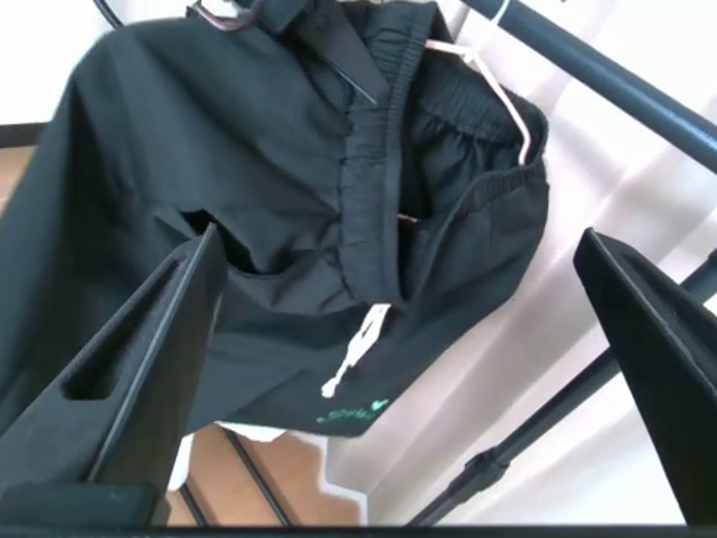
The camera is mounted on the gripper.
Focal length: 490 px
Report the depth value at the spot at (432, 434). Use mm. 1012 mm or so.
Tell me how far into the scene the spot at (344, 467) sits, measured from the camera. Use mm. I'd say 1234 mm.
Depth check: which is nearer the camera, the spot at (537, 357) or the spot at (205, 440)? The spot at (537, 357), it seems.
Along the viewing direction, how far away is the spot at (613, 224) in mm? Somewhere near 600 mm.
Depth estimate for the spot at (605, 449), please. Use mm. I'd estimate 719 mm.
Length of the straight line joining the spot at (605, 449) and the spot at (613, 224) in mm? Estimated: 355 mm.
